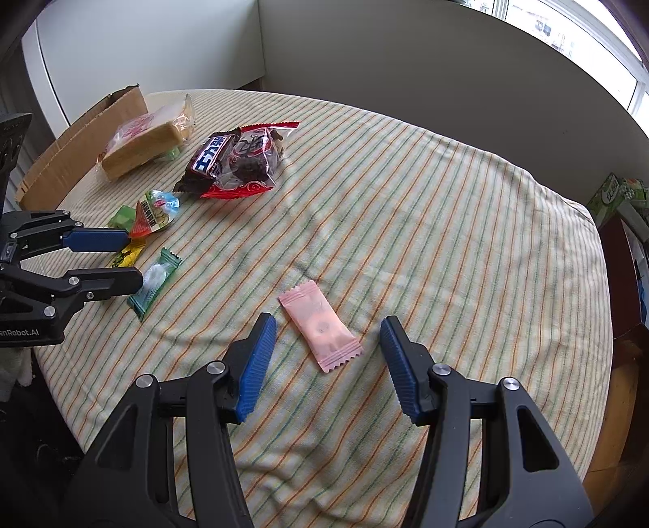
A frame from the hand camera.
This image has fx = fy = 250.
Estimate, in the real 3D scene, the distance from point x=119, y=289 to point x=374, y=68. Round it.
~0.69 metres.
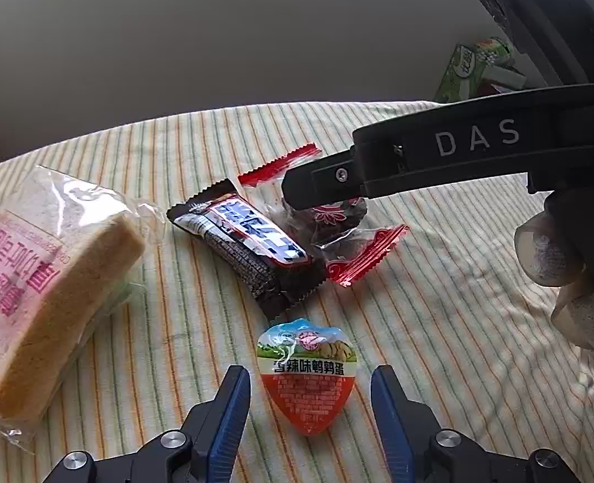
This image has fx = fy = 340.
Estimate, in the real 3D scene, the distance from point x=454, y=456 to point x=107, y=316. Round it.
~0.15 metres.
